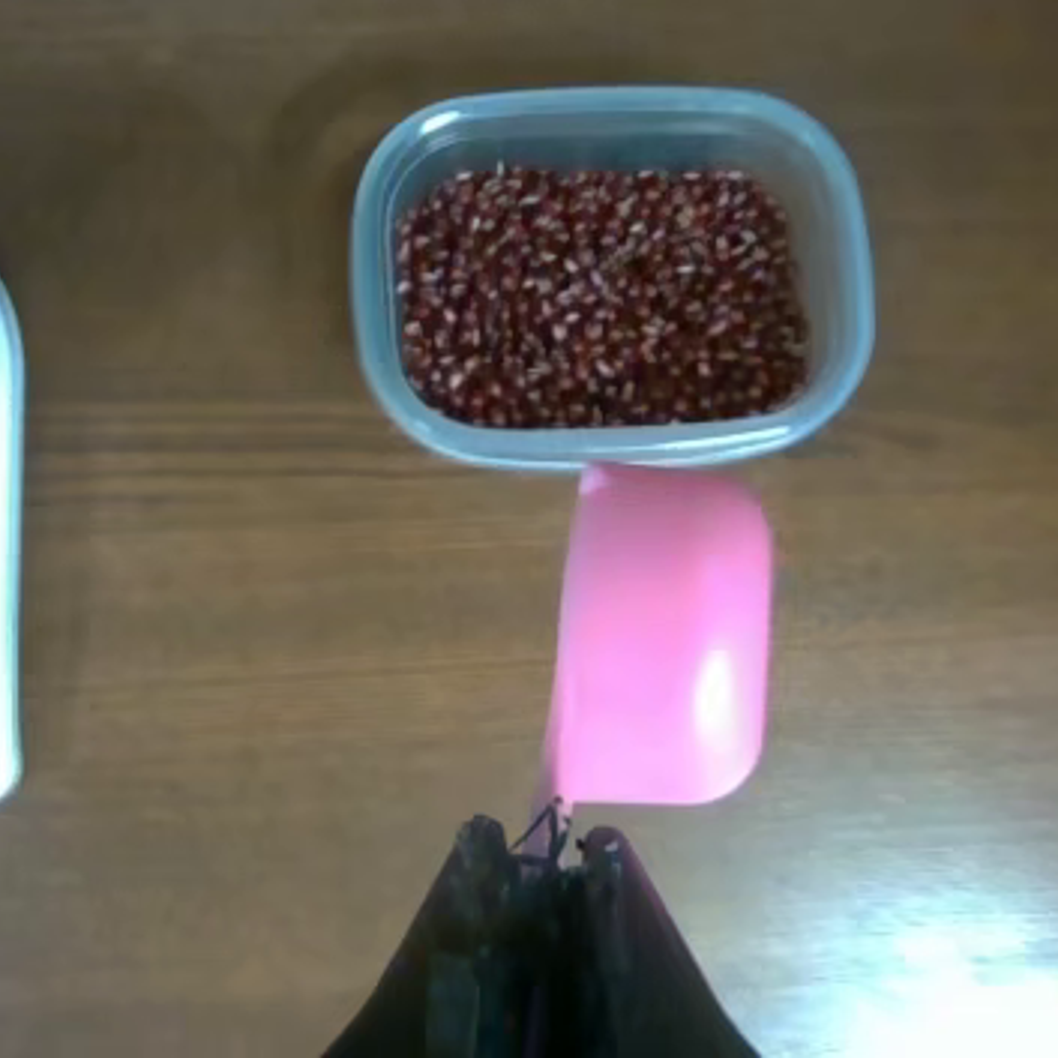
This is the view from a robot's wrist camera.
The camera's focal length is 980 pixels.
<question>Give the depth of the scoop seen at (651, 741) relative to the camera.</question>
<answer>10.5 cm.</answer>
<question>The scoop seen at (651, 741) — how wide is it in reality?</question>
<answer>2.3 cm.</answer>
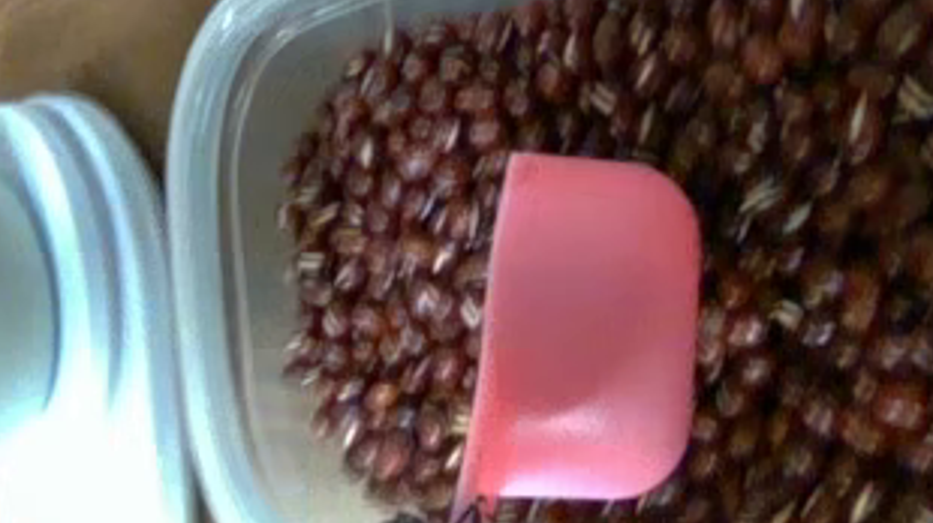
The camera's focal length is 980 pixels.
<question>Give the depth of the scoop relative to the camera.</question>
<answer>10.8 cm.</answer>
